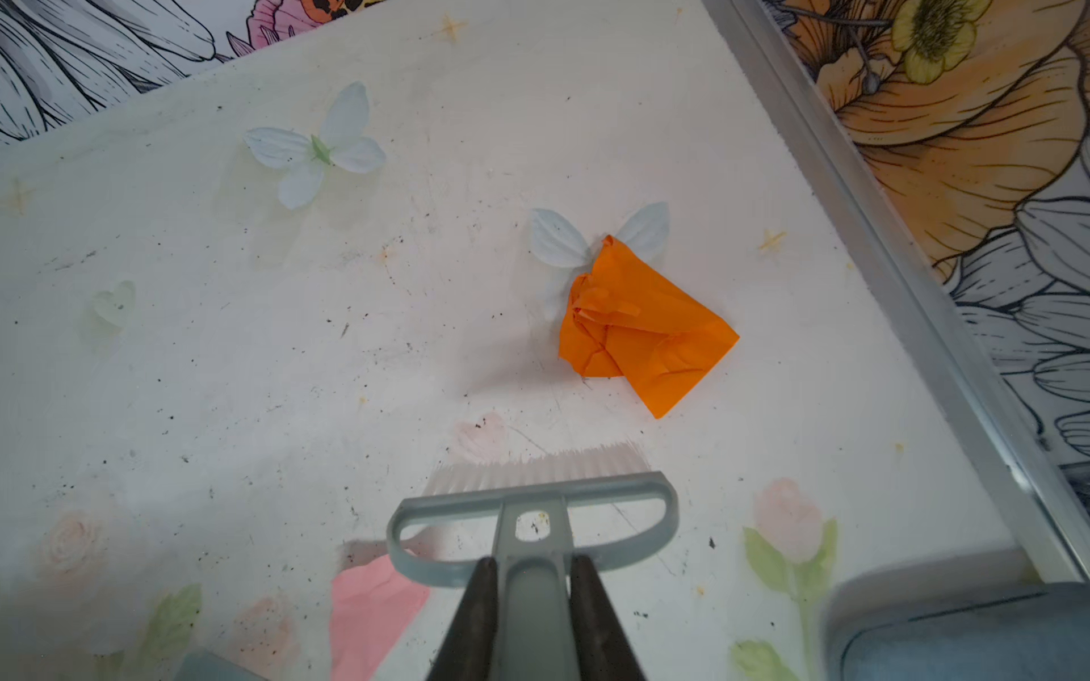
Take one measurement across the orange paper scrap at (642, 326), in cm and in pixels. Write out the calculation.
True size ≈ 7.8 cm
Opposite edges: (604, 376), (674, 285)
Apparent size = √((674 - 604)² + (376 - 285)²) = 115 px
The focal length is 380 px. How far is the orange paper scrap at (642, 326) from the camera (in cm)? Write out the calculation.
Depth = focal length · true size / apparent size = 380 · 7.8 / 115 = 25.8 cm
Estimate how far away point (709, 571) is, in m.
0.23
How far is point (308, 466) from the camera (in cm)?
25.7
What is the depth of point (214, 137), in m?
0.31
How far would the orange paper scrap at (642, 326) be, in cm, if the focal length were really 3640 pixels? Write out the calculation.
Depth = focal length · true size / apparent size = 3640 · 7.8 / 115 = 246.9 cm
